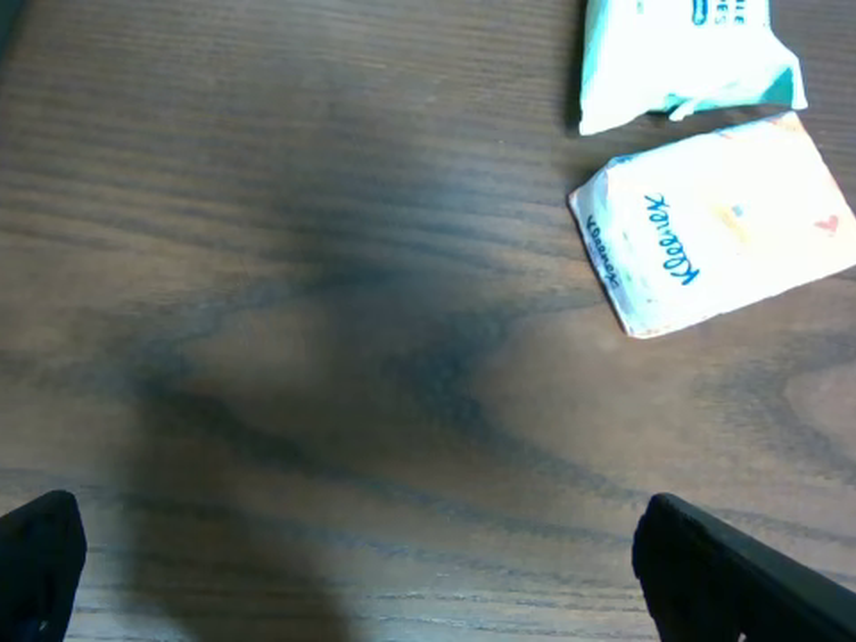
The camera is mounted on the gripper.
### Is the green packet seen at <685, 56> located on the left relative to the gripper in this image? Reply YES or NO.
NO

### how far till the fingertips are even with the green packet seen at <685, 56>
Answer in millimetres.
135 mm

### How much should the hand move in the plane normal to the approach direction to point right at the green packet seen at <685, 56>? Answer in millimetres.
108 mm right / 68 mm up

